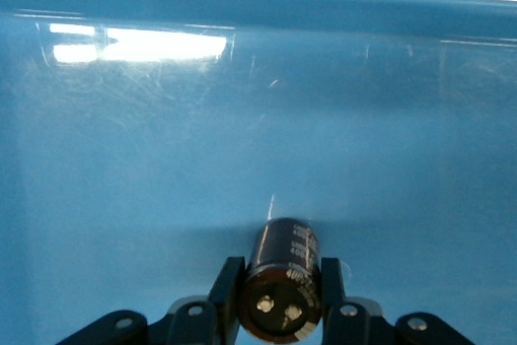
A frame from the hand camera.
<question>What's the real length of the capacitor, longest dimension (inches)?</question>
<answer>Best guess, 2.0 in.</answer>
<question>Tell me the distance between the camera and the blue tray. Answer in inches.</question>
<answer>The blue tray sits about 6.6 in away.</answer>
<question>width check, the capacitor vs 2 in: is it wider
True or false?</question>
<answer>False.</answer>
